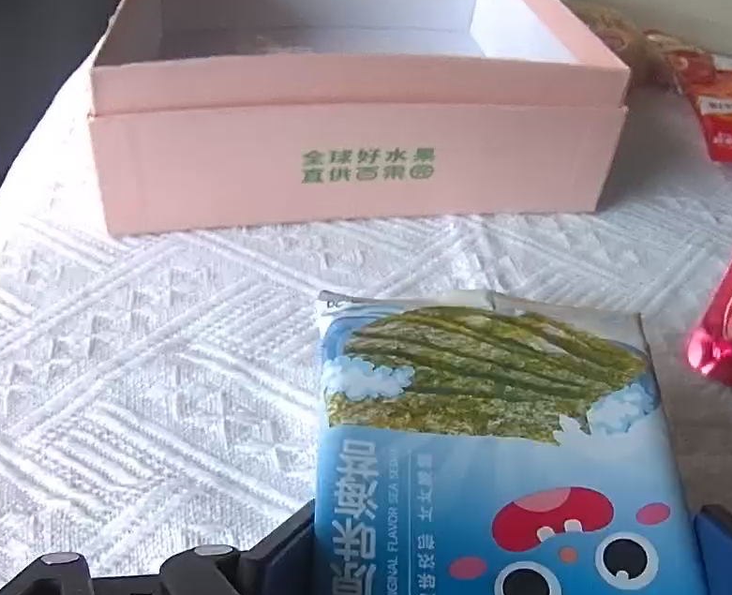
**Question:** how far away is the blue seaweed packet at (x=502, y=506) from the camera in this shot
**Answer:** I'd estimate 13.1cm.

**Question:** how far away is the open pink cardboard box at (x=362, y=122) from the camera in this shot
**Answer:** I'd estimate 23.9cm.

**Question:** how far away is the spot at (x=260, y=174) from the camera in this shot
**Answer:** I'd estimate 24.6cm.

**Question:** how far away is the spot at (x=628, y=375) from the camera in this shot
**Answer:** I'd estimate 15.5cm.

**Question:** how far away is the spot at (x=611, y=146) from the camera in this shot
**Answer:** I'd estimate 26.2cm.

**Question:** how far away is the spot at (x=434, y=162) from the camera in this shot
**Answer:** I'd estimate 25.5cm.

